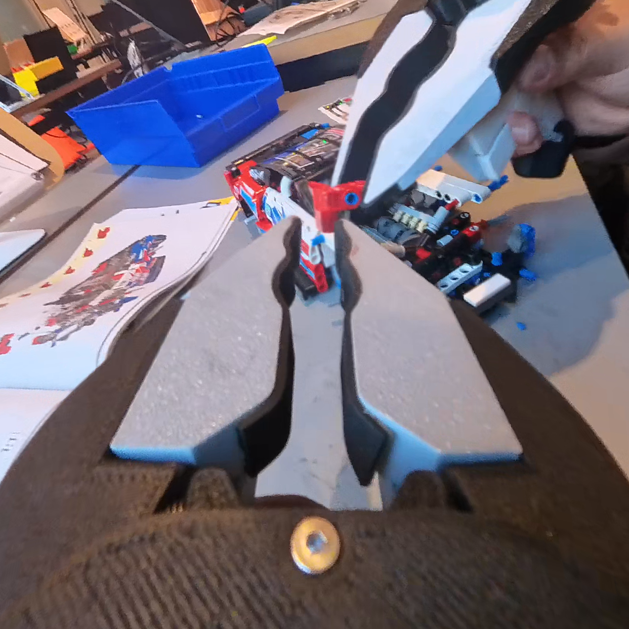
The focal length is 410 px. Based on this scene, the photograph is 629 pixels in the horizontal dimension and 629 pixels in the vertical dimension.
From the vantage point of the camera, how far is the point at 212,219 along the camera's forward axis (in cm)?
42.1

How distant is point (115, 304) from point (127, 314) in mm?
30

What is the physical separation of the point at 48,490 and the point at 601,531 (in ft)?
0.253

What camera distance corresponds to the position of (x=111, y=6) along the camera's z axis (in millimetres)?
3146

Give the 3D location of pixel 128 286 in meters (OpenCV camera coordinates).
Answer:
(-0.157, -0.027, 0.344)

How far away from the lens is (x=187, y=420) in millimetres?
72

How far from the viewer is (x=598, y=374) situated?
19.1 cm

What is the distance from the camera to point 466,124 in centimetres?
14.1

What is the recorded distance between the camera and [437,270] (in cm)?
23.2

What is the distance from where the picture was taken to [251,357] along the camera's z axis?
8.2 cm

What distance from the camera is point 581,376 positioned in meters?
0.193

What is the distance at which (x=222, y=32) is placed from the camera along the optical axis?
0.971 meters

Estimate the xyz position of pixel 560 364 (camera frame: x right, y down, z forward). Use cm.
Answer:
(11.9, 2.2, 20.0)

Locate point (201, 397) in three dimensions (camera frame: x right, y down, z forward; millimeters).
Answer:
(-20, 14, 75)

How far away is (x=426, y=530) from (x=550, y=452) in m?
0.027
